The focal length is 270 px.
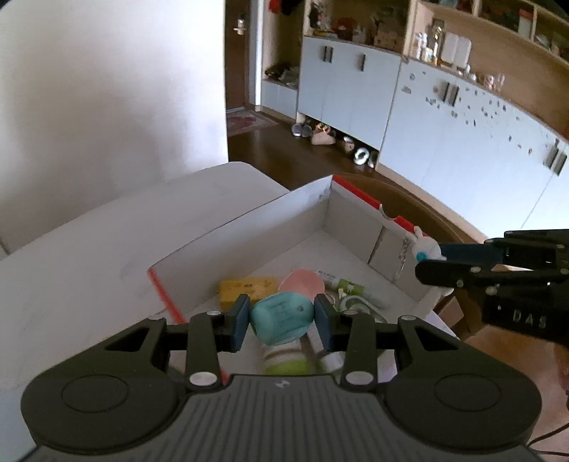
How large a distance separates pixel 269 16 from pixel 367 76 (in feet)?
4.65

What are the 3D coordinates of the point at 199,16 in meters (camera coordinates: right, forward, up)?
(-0.335, 0.769, 0.902)

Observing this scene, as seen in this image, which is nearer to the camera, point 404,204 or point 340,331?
point 340,331

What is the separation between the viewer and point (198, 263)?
0.923ft

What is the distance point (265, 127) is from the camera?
2.57m

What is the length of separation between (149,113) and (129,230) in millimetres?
789

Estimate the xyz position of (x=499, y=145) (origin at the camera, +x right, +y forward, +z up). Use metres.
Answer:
(1.321, 1.129, 0.554)

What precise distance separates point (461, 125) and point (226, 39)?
2.37m

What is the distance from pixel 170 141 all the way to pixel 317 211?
975 mm

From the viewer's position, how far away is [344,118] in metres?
2.04

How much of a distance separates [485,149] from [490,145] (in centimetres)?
4.4

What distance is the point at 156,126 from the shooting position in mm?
1000

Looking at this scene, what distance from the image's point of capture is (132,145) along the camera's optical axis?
972mm

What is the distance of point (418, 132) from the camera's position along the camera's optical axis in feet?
5.13

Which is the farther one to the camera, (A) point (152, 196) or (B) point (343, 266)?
(A) point (152, 196)

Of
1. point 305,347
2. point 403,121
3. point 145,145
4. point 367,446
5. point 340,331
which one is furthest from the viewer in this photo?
point 403,121

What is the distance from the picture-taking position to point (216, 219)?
44.5cm

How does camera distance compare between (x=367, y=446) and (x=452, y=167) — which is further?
(x=452, y=167)

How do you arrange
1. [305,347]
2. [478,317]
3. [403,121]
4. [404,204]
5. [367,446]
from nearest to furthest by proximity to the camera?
[367,446] < [305,347] < [478,317] < [404,204] < [403,121]

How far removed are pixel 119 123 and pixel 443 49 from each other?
205.7 centimetres

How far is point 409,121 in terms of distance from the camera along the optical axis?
1.58 meters

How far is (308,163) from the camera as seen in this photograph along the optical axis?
2.08 metres

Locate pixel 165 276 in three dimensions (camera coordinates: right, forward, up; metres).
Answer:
(-0.119, 0.254, -0.040)
